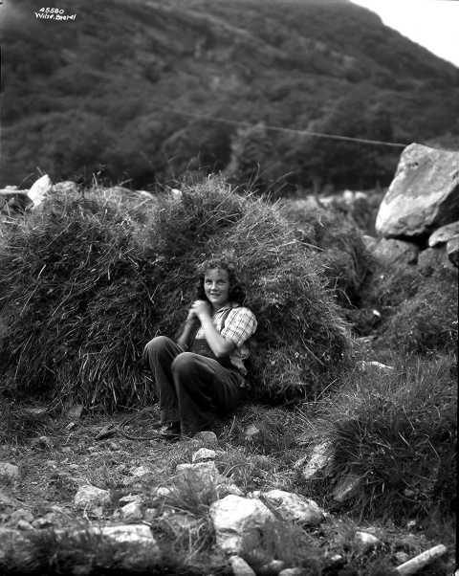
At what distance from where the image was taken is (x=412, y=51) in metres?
23.9

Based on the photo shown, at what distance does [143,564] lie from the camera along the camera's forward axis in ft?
10.4

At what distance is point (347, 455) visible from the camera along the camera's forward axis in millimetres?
4055

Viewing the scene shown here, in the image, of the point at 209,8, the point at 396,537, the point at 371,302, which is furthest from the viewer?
the point at 209,8

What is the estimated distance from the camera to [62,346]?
5270mm

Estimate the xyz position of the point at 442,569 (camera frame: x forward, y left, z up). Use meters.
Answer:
(3.42, -1.02, -1.35)

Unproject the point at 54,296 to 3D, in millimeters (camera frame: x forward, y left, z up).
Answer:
(5391, 1329, -62)

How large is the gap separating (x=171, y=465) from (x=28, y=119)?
15.8 meters

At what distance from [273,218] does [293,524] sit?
9.03ft

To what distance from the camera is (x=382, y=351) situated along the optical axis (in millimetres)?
5703

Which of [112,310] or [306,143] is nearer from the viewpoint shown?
[112,310]

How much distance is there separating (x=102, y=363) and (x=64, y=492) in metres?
1.40

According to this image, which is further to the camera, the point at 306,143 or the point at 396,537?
the point at 306,143

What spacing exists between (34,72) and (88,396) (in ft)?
53.1

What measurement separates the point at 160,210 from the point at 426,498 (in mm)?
3031

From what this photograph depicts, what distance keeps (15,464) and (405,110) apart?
65.5 feet

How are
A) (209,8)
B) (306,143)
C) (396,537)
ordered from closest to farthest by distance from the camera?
(396,537) → (306,143) → (209,8)

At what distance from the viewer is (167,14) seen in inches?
958

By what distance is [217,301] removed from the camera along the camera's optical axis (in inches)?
198

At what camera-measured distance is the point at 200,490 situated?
12.2ft

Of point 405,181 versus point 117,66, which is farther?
point 117,66

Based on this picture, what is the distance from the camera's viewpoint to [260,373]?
508 centimetres

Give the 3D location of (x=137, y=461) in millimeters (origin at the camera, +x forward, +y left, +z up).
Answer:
(4398, 570, -1072)
